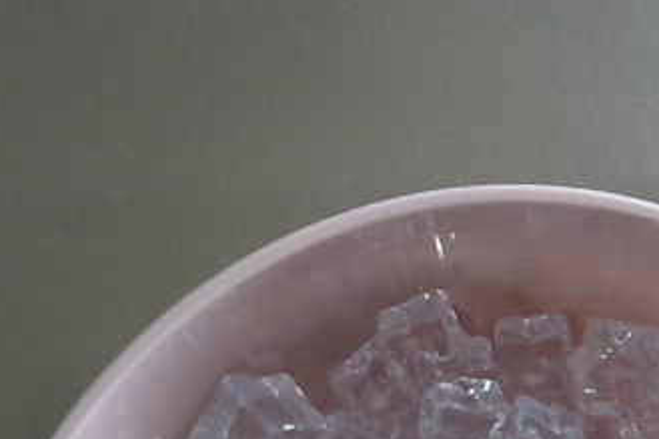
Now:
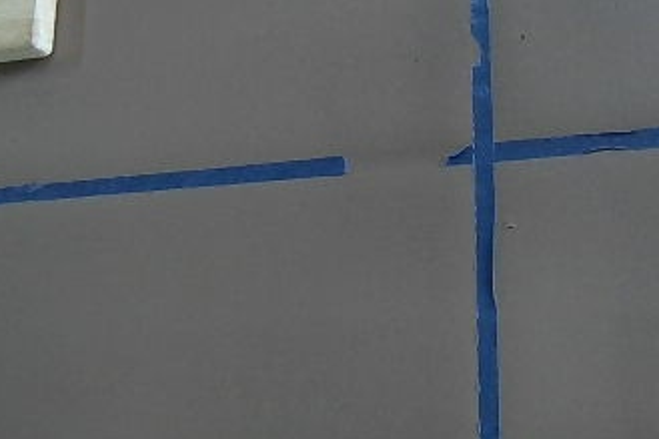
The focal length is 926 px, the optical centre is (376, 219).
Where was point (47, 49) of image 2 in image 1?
out of view
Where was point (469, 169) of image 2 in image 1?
out of view
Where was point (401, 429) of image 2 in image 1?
out of view
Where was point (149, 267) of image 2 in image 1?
out of view
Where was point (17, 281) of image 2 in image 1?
out of view
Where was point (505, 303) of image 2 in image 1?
out of view
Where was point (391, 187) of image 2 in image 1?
out of view
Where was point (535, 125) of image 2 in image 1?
out of view
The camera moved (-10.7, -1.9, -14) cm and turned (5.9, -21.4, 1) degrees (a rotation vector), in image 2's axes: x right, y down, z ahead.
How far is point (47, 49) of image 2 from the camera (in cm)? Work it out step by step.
Match in image 1: out of view, so can't triangulate
Depth ~ 54.3 cm
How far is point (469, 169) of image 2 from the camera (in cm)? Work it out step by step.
Match in image 1: out of view, so can't triangulate
Depth ~ 45.7 cm
